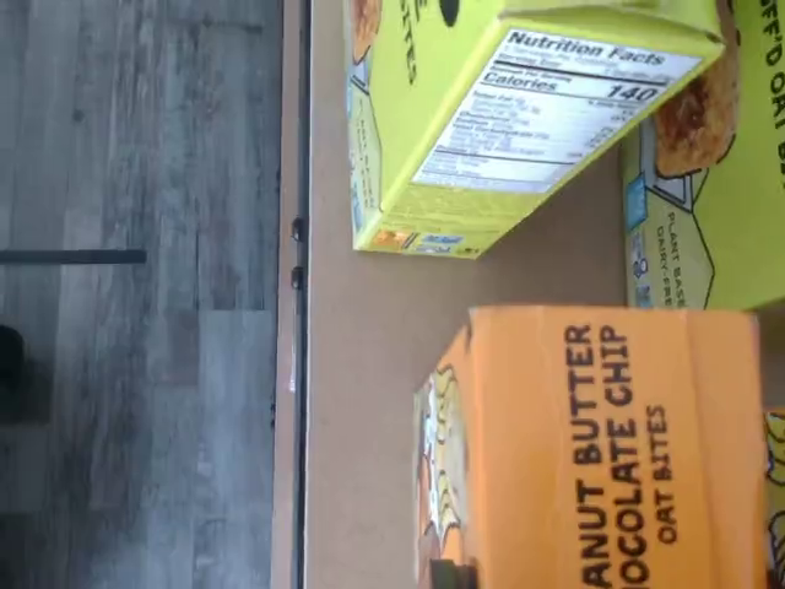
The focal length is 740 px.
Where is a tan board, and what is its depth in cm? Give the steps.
Location: (380, 367)
Endpoints: (310, 294), (624, 298)
Size in the image = √((624 - 310)² + (298 - 294)²) = 314 px
True size ≈ 12.3 cm
Distance = focal length × true size / size in the image = 740 × 12.3 / 314 = 29.0 cm
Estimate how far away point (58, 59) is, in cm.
102.7
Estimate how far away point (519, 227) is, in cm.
29.0
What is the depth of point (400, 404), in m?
0.268
